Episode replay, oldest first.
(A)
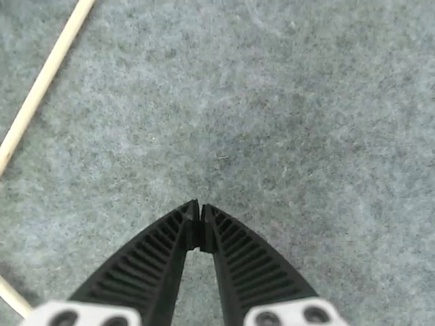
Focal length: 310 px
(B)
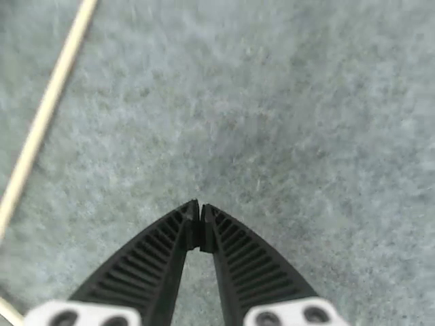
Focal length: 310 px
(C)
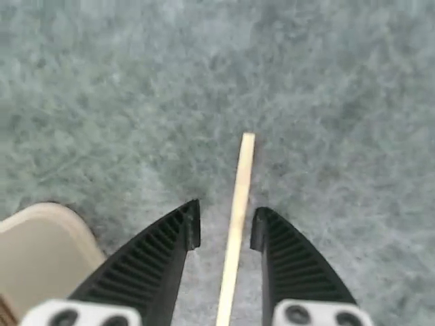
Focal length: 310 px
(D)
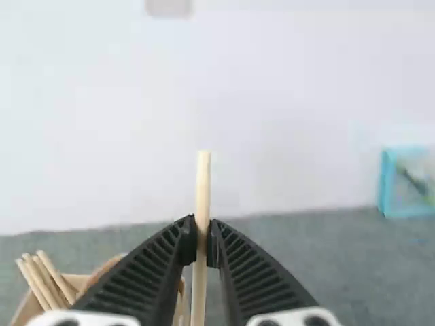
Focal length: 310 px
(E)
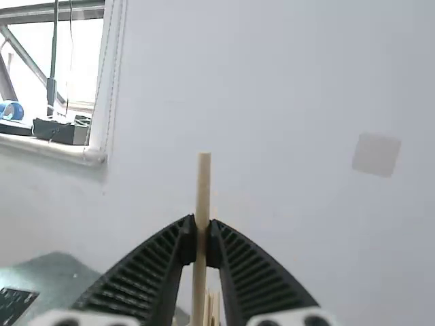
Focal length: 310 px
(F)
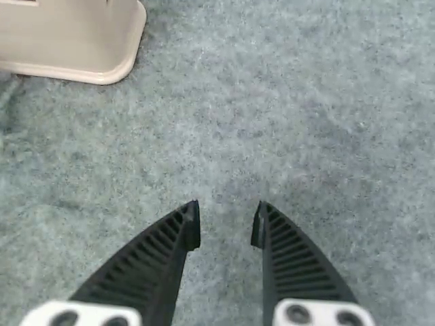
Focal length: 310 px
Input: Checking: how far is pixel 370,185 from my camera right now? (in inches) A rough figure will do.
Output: 7 inches
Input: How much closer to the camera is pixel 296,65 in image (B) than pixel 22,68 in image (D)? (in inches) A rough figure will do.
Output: 9 inches
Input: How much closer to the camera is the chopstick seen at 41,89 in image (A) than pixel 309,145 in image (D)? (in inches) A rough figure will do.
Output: 13 inches
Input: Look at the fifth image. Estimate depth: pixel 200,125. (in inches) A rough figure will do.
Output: 23 inches
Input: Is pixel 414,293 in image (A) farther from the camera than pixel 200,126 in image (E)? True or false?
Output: false
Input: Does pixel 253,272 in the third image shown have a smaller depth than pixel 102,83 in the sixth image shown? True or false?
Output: true
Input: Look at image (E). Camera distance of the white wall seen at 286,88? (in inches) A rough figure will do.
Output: 20 inches
